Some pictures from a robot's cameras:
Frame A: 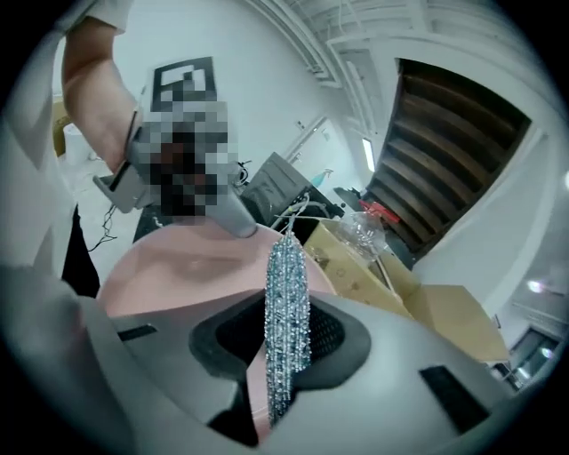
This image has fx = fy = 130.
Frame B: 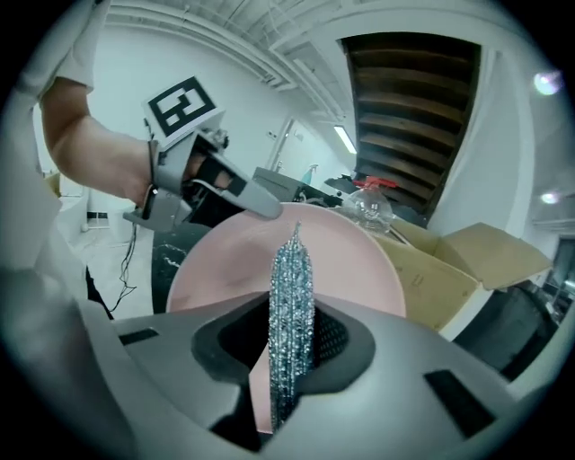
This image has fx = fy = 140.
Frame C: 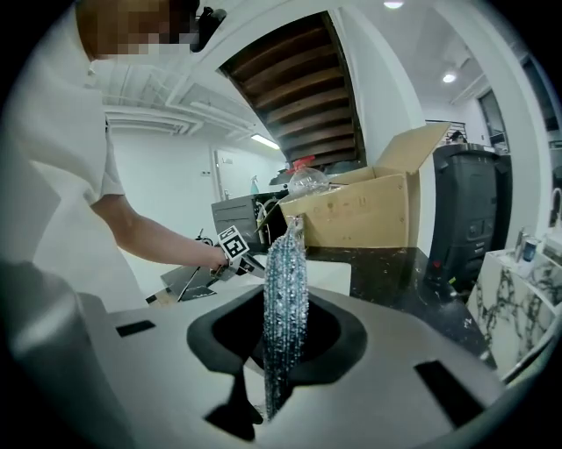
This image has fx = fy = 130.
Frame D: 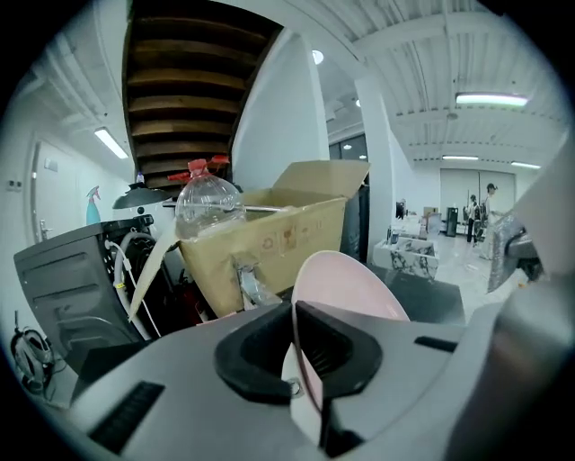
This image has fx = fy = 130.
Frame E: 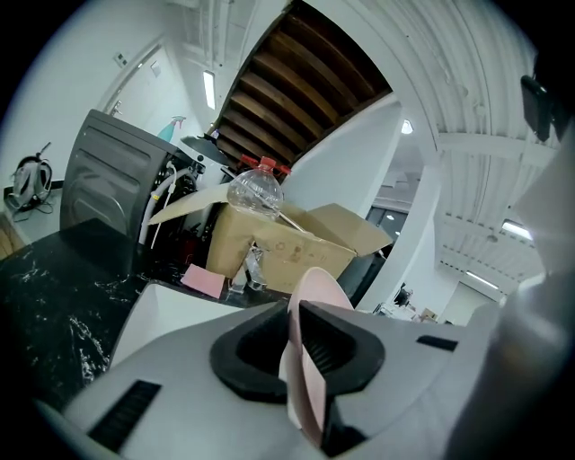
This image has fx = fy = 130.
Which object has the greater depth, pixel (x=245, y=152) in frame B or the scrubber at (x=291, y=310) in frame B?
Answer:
As for pixel (x=245, y=152) in frame B and the scrubber at (x=291, y=310) in frame B, the farther away is pixel (x=245, y=152) in frame B.
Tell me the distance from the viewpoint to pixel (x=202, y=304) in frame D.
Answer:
Looking through the camera, pixel (x=202, y=304) in frame D is about 0.72 m away.
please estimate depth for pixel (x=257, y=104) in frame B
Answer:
The image puts pixel (x=257, y=104) in frame B at a depth of 1.70 m.
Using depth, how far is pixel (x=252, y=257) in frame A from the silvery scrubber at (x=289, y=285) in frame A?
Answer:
As the crow flies, pixel (x=252, y=257) in frame A to the silvery scrubber at (x=289, y=285) in frame A is 0.10 m.
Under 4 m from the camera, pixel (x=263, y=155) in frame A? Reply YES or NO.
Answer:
YES
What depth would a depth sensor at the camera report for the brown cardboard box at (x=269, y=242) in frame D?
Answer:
The scene depth at the brown cardboard box at (x=269, y=242) in frame D is 0.35 m.
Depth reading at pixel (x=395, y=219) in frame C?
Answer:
The estimated depth of pixel (x=395, y=219) in frame C from the camera is 0.41 m.
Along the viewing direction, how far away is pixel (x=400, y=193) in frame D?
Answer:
The camera is separated from pixel (x=400, y=193) in frame D by 4.40 m.
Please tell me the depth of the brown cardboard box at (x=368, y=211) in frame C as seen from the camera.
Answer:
The brown cardboard box at (x=368, y=211) in frame C is at a depth of 0.45 m.
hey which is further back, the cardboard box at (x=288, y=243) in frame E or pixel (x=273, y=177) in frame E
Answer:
In terms of distance to the camera, between the cardboard box at (x=288, y=243) in frame E and pixel (x=273, y=177) in frame E the larger belongs to pixel (x=273, y=177) in frame E.
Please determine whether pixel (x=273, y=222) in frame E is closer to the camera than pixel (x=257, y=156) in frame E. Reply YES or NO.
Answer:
YES
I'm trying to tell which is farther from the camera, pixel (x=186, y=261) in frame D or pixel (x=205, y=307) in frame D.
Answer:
Checking pixel (x=186, y=261) in frame D against pixel (x=205, y=307) in frame D, the farther from the camera turns out to be pixel (x=205, y=307) in frame D.
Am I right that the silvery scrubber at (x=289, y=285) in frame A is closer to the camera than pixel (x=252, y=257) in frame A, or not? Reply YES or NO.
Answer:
YES
